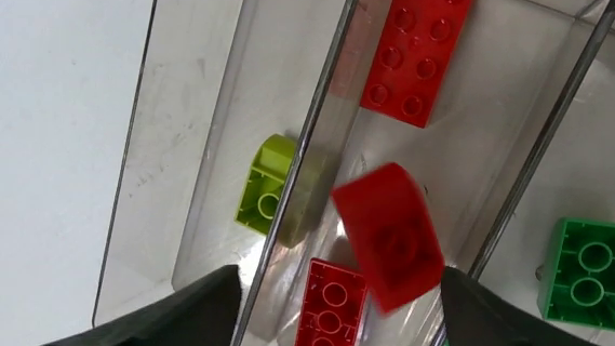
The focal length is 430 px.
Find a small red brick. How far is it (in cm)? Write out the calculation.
Pixel: (330, 318)
Edges: (299, 315), (358, 326)
Apparent span = √((358 − 299)² + (326 − 315)²) = 60 px
Real span ≈ 3.2 cm
Distance from the camera = focal length × real span / apparent span = 430 × 3.2 / 60 = 22.9 cm
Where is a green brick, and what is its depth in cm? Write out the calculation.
Pixel: (591, 271)
Edges: (579, 324), (597, 222)
Apparent span = √((597 − 579)² + (324 − 222)²) = 104 px
Real span ≈ 4.6 cm
Distance from the camera = focal length × real span / apparent span = 430 × 4.6 / 104 = 19.0 cm
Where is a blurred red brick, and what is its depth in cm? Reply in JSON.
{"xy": [387, 237], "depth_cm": 17.6}
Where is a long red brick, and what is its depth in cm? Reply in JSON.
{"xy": [419, 40], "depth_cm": 17.9}
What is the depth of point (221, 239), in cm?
25.3
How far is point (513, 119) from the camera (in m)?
0.197
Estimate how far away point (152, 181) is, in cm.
21.4
